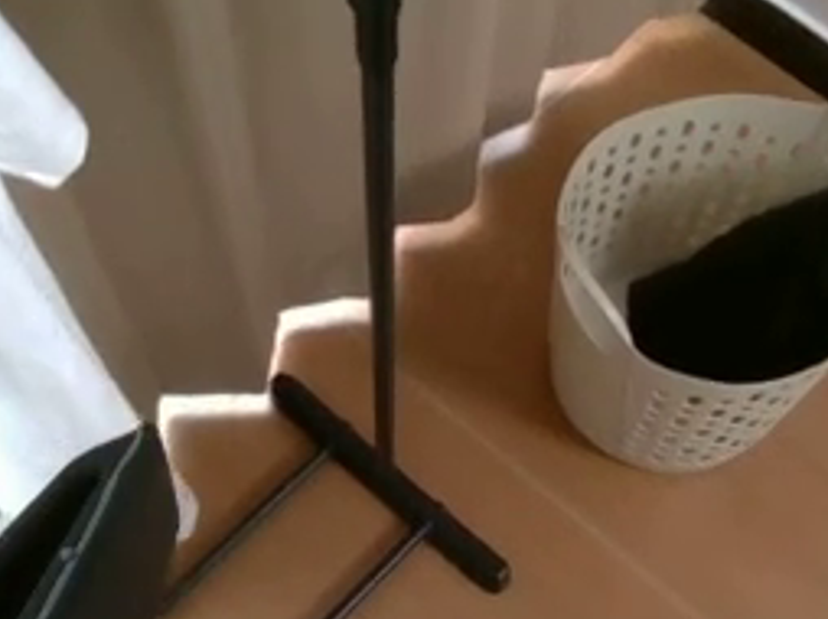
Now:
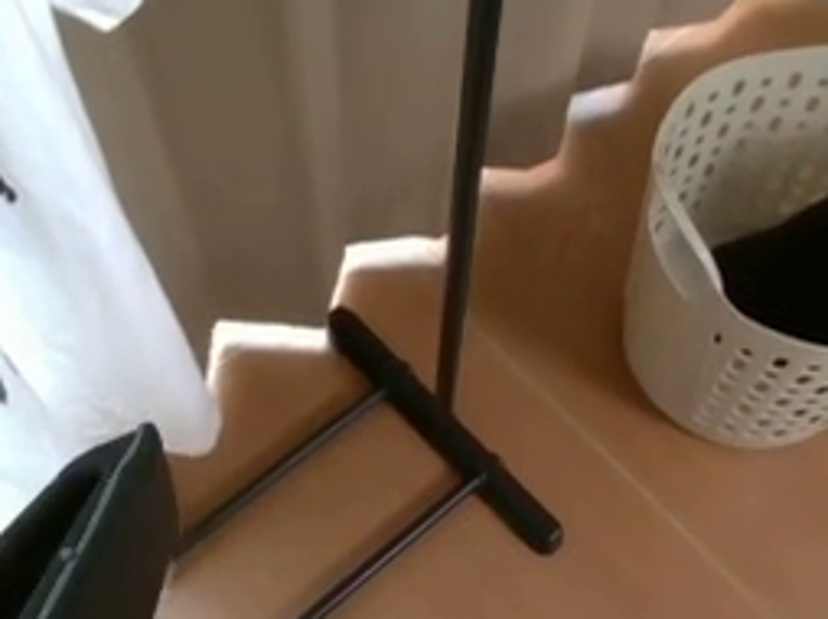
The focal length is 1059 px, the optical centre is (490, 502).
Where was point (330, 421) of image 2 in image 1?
[281, 484]
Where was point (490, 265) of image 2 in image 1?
[417, 319]
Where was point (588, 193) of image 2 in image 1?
[506, 238]
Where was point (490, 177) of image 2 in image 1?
[408, 235]
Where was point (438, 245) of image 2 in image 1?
[364, 306]
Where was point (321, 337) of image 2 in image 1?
[263, 402]
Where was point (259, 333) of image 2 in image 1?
[203, 404]
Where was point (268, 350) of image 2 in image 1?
[214, 419]
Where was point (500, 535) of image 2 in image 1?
[451, 578]
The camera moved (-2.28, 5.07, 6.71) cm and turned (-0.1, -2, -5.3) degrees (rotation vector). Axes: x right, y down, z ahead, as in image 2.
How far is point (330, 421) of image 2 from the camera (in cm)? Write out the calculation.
In image 1: (281, 484)
Lens distortion: small
With the camera's turn undone = (281, 484) rotated by (0.1, 2, 5.3) degrees = (322, 465)
Parallax in y = 465 − 421 = 44 px
Pixels from centre = 465 − 502 = -37 px
Depth = (focal length × move down − pixels from centre × move ahead) ÷ parallax = (1059 × 5.07 − (-37) × 6.71) ÷ 44 = (5369.13 − (-248.27)) ÷ 44 = 5617.4 ÷ 44 = 127.7 cm
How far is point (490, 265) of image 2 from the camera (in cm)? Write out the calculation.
In image 1: (417, 319)
Lens distortion: small
With the camera's turn undone = (417, 319) rotated by (0.1, 2, 5.3) degrees = (471, 313)
Parallax in y = 313 − 265 = 48 px
Pixels from centre = 313 − 502 = -189 px
Depth = (focal length × move down − pixels from centre × move ahead) ÷ parallax = (1059 × 5.07 − (-189) × 6.71) ÷ 48 = (5369.13 − (-1268.19)) ÷ 48 = 6637.32 ÷ 48 = 138.3 cm
